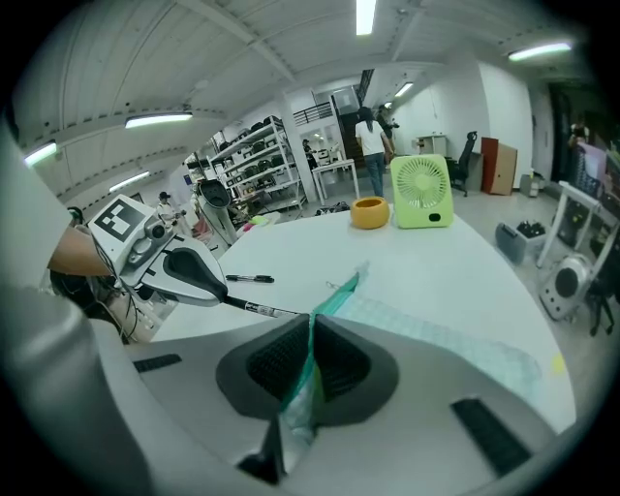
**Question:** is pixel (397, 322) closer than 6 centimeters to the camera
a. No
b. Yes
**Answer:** a

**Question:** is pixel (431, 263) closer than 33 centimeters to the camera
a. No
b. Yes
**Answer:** b

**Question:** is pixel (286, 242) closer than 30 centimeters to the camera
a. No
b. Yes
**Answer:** a

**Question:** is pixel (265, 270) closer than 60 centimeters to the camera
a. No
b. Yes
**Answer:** b

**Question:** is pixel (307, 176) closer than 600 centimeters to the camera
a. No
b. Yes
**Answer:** b

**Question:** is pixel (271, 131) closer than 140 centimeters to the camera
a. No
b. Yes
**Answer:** a

